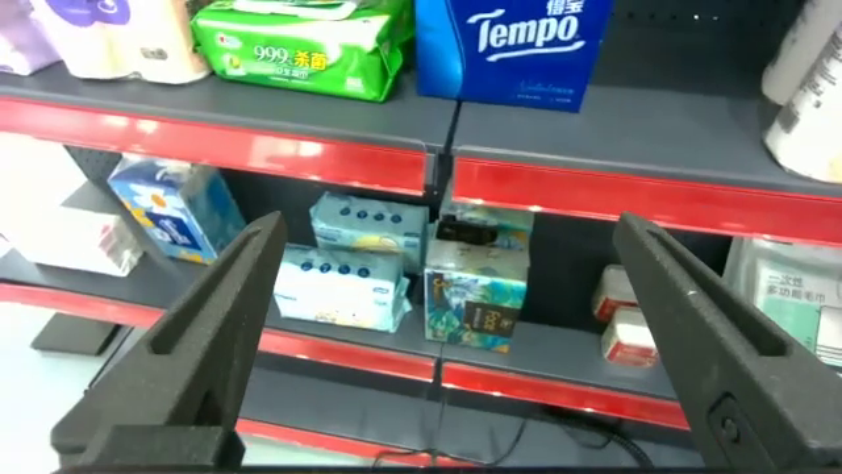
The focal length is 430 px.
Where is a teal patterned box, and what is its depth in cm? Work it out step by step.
Pixel: (475, 275)
Endpoints: (425, 289), (523, 303)
Size in the image = √((523 - 425)² + (303 - 289)²) = 99 px
Actual size ≈ 12.8 cm
Depth = focal length · actual size / size in the image = 430 · 12.8 / 99 = 55.6 cm
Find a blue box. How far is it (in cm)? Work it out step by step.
Pixel: (507, 50)
Endpoints: (417, 55), (597, 55)
Size in the image = 597 - 417 = 180 px
Actual size ≈ 15.5 cm
Depth = focal length · actual size / size in the image = 430 · 15.5 / 180 = 37.0 cm
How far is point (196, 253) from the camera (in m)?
0.752
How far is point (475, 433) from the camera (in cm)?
93.8
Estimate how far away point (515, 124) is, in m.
0.394
